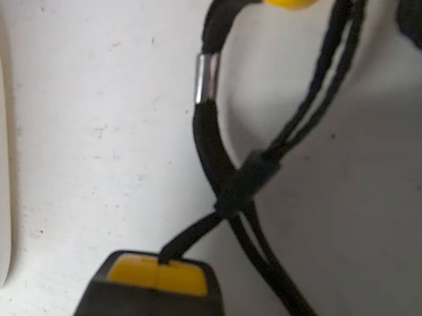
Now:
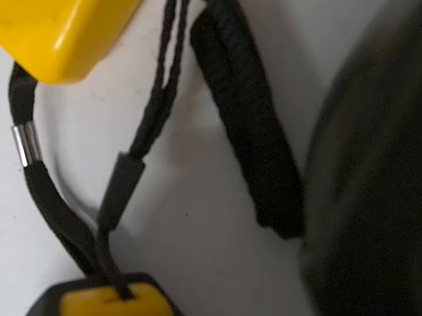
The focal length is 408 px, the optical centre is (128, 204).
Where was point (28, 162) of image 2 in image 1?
[202, 99]
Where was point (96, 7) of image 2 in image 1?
out of view
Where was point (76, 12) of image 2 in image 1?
out of view
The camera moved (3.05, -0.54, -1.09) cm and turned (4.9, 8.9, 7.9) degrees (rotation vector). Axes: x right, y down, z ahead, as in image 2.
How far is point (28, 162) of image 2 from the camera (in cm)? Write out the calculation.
Match in image 1: (202, 99)
Lens distortion: small, but non-square pixels can throw off triangulation
Depth: about 12.0 cm
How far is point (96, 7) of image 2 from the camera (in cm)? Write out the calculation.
Match in image 1: out of view, so can't triangulate
Depth: about 8.5 cm
